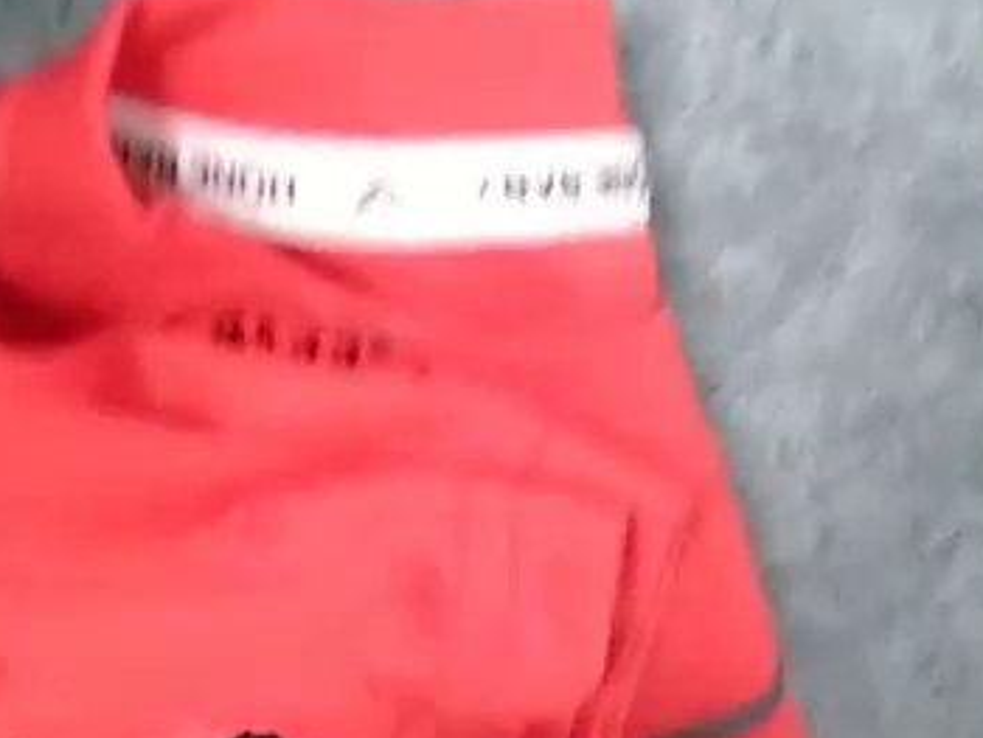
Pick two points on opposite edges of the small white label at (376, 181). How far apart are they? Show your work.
Physical size: about 1.3 cm
Opposite edges: (372, 247), (379, 138)
Size in the image = sqrt((379 - 372)^2 + (247 - 138)^2) = 109 px
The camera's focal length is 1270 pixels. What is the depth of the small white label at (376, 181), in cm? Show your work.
Distance = focal length * physical size / size in the image = 1270 * 1.3 / 109 = 15.1 cm
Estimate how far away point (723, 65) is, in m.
0.17
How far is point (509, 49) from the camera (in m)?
0.16
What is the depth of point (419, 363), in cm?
16.5
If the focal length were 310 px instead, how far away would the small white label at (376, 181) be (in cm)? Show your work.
Distance = focal length * physical size / size in the image = 310 * 1.3 / 109 = 3.7 cm
